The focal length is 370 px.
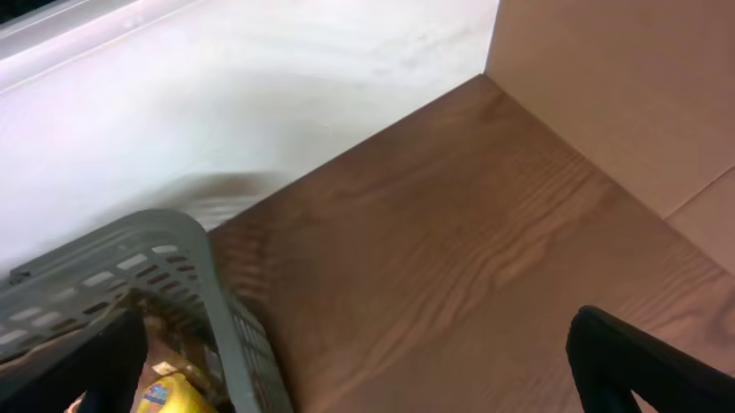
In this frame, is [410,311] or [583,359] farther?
[410,311]

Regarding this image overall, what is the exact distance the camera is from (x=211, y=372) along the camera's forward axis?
18.01 inches

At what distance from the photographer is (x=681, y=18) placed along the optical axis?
411 millimetres

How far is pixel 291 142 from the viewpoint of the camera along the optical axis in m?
0.62

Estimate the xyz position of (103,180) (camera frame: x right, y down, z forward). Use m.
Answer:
(-0.344, -0.032, 0.488)

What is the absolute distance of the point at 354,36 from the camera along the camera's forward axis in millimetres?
527

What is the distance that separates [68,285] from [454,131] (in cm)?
61.1

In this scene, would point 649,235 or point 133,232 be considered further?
point 649,235

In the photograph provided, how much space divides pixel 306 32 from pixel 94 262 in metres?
0.36

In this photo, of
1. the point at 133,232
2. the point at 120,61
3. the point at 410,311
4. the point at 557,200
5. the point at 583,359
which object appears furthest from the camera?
the point at 557,200

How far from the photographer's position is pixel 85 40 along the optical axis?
0.37 metres

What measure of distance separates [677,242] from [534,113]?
1.004 feet

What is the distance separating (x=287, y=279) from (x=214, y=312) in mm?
309

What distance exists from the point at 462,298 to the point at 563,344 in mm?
145

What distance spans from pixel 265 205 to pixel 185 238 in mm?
340

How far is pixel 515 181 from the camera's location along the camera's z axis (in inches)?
24.95

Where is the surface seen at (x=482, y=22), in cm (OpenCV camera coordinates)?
(20.7, -31.8, 64.4)

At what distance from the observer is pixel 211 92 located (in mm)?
478

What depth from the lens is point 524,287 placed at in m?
0.55

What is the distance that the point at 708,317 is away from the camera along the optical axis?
0.50 meters

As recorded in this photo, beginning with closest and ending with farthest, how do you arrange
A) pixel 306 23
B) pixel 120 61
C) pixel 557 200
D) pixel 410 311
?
pixel 120 61, pixel 306 23, pixel 410 311, pixel 557 200

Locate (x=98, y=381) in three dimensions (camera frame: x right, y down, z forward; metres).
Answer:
(-0.055, 0.037, 0.077)

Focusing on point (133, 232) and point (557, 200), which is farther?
point (557, 200)
